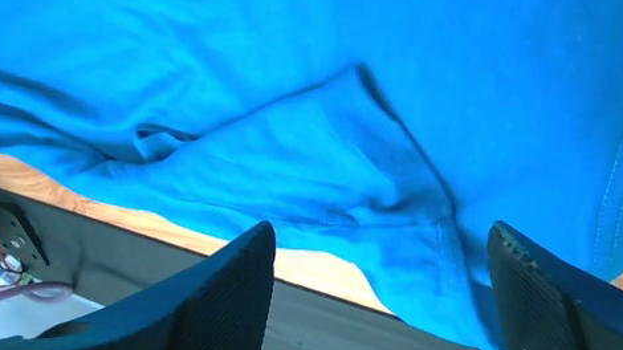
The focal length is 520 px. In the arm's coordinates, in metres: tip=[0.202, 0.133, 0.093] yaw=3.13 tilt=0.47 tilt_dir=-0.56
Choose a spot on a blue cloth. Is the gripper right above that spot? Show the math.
Blue cloth: at (385, 49)
Going straight down, the gripper lands at: (459, 110)
Error right in the image ≈ -0.031 m
Error up in the image ≈ 0.021 m
Image right, in the arm's axes = (cos(yaw), sin(yaw)) = (cos(3.13), sin(3.13)) = (-1.000, 0.012)
Image up, in the arm's axes = (-sin(yaw), cos(yaw)) = (-0.012, -1.000)
Move = error right * image right + error up * image up = -0.031 * (-1.000, 0.012) + 0.021 * (-0.012, -1.000) = (0.031, -0.021) m
New position = tip + move = (0.202, 0.133) + (0.031, -0.021) = (0.233, 0.112) m
Distance to move = sqrt(0.031^2 + (-0.021)^2) = 0.037 m
Lined up (within 0.02 m)? 0.037 >= 0.02, so no
